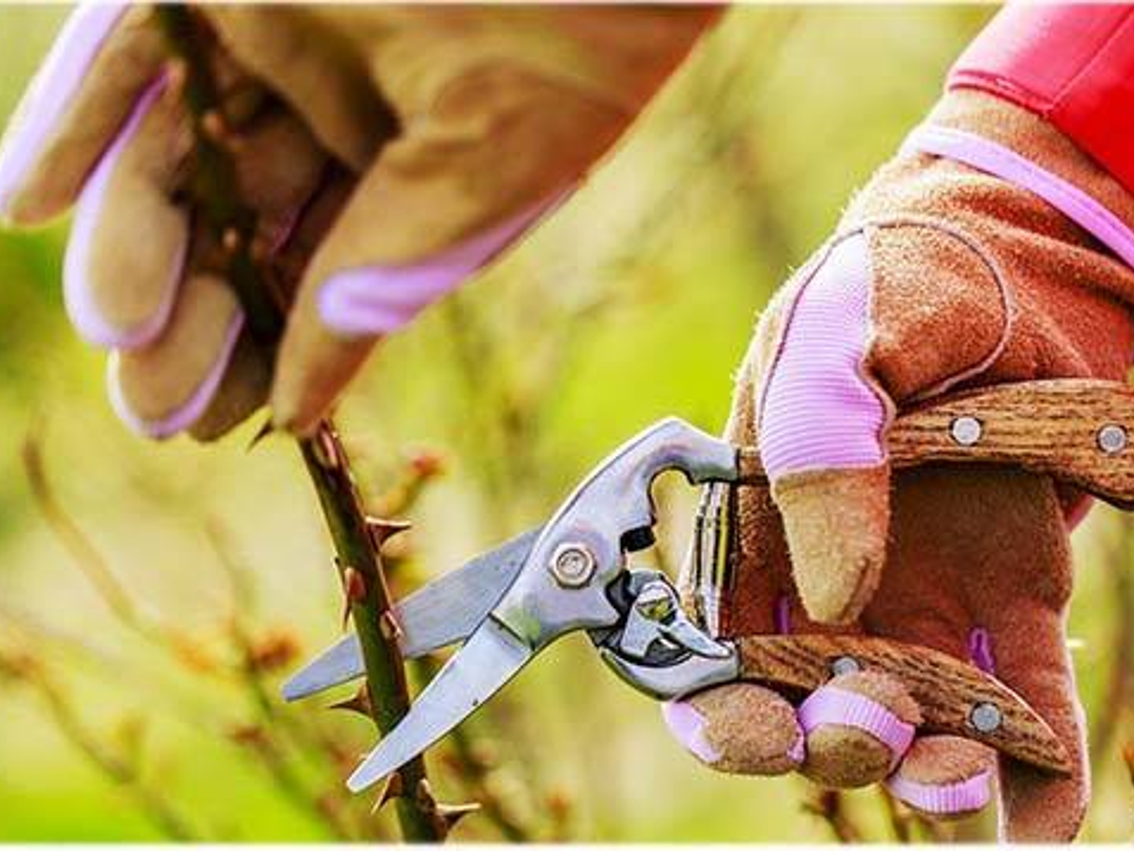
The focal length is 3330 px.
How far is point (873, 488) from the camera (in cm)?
70.5
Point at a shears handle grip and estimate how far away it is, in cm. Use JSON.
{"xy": [1042, 436], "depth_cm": 74.5}
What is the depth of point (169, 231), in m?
0.664
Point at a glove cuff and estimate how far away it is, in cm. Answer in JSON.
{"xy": [1080, 203], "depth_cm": 76.5}
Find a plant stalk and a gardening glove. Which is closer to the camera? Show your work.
Plant stalk: at (312, 448), depth ≈ 69.1 cm
Gardening glove: at (930, 526), depth ≈ 76.3 cm
Compare the depths: 69.1 < 76.3
Closer to the camera: plant stalk
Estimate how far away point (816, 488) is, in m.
0.707
